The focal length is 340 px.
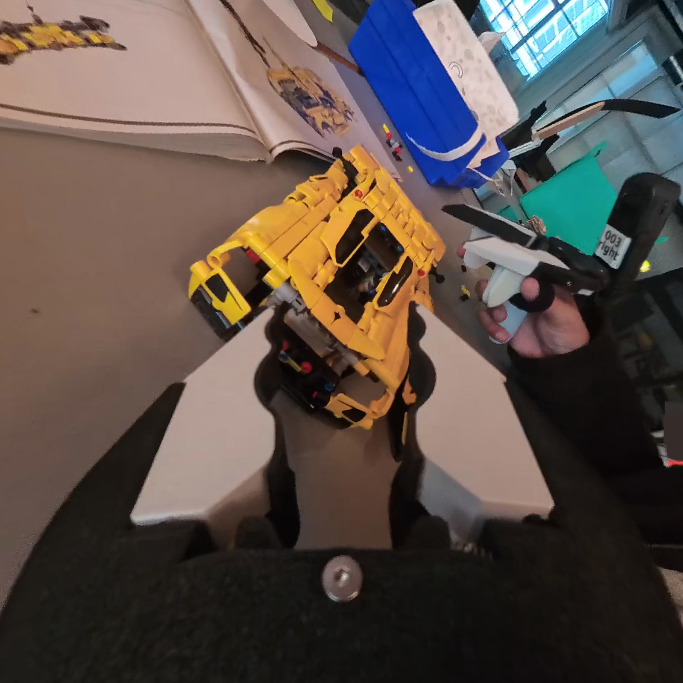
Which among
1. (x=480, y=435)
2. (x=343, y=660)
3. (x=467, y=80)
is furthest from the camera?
(x=467, y=80)

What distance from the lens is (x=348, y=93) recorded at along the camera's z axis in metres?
0.464

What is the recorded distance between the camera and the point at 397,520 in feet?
0.676

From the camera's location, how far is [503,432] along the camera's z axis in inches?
3.01

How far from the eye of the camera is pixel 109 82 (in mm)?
184

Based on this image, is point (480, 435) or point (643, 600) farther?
point (480, 435)

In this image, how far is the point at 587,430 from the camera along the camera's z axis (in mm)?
377

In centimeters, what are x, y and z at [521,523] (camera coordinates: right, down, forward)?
(3.2, 3.2, 6.0)

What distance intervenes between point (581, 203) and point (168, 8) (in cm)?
141.2

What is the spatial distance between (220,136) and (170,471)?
8.52 inches

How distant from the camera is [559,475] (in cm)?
6.7

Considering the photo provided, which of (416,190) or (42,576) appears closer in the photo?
(42,576)

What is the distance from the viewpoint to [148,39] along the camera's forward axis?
20.9 centimetres

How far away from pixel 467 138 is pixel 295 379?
1.607 feet

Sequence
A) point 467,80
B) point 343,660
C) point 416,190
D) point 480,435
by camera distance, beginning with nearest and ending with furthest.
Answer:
1. point 343,660
2. point 480,435
3. point 416,190
4. point 467,80

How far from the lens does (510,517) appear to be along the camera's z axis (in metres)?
0.061

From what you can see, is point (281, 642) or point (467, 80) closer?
point (281, 642)

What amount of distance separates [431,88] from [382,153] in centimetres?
14.6

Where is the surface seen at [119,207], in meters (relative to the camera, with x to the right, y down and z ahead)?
(-0.106, -0.064, 0.168)

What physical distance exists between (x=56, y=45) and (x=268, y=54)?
8.00 inches

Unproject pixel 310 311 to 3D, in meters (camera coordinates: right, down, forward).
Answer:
(-0.014, -0.014, 0.158)

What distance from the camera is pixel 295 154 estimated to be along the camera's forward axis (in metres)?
0.303

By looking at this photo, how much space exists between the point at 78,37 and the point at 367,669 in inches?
11.06
